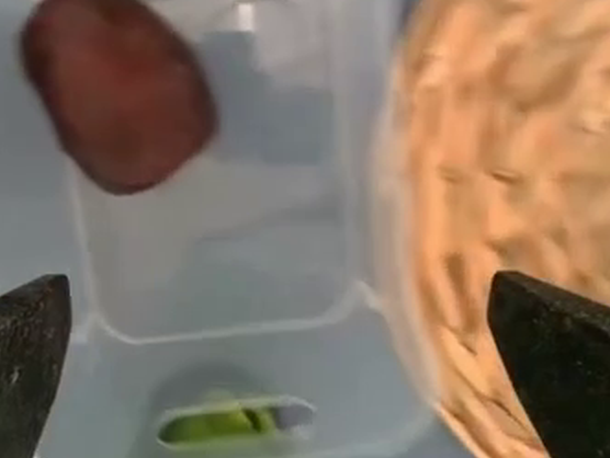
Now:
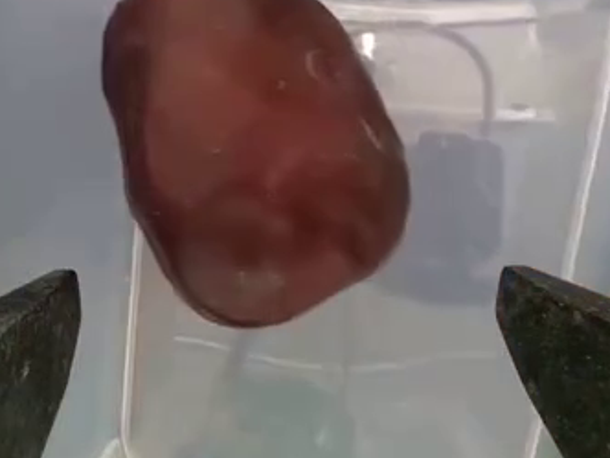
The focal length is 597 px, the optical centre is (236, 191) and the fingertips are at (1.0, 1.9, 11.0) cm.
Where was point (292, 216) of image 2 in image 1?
[149, 124]
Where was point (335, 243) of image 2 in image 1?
[177, 130]
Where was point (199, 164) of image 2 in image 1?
[90, 109]
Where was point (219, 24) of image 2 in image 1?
[83, 28]
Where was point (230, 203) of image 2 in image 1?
[113, 126]
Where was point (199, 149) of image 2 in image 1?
[88, 101]
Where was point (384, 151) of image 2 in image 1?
[194, 76]
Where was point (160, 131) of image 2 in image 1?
[65, 95]
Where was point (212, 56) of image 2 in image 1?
[83, 46]
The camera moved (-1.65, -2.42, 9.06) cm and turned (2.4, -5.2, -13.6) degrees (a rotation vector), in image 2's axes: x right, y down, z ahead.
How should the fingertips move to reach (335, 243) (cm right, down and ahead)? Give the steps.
In image 1: (177, 130)
Lens distortion: small
Without the rotation = (177, 130) rotated by (-2.4, 5.2, 13.6) degrees = (244, 149)
Parallax in y = 149 - 243 = -94 px
Pixels from centre = 149 - 191 = -42 px
Depth = (focal length * move down - pixels from centre * move ahead) / parallax = (597 * (-2.42) - (-42) * 9.06) / (-94) = (-1444.74 - (-380.52)) / (-94) = -1064.22 / (-94) = 11.3 cm
Right of the camera = (x - centre x) * depth / focal length = (335 - 236) * 11.3 / 597 = 1.9 cm
Down from the camera = (y - centre y) * depth / focal length = (243 - 191) * 11.3 / 597 = 1.0 cm
From the fingertips = (right, down, depth) - fingertips = (1.9, 1.0, 11.3) - (1.0, 1.9, 11.0) = (0.9, -0.9, 0.3) cm
Between the fingers? maybe
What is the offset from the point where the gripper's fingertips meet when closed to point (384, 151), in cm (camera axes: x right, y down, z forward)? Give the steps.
In image 1: (194, 76)
Lens distortion: small
Without the rotation = (194, 76) rotated by (-2.4, 5.2, 13.6) degrees = (273, 101)
Parallax in x = 273 - 384 = -111 px
Pixels from centre = 273 - 236 = 37 px
Depth = (focal length * move right - pixels from centre * move ahead) / parallax = (597 * (-1.65) - 37 * 9.06) / (-111) = (-985.05 - 335.22) / (-111) = -1320.27 / (-111) = 11.9 cm
Right of the camera = (x - centre x) * depth / focal length = (384 - 236) * 11.9 / 597 = 3.0 cm
Down from the camera = (y - centre y) * depth / focal length = (151 - 191) * 11.9 / 597 = -0.8 cm
From the fingertips = (right, down, depth) - fingertips = (3.0, -0.8, 11.9) - (1.0, 1.9, 11.0) = (2.0, -2.7, 0.9) cm
Between the fingers? no
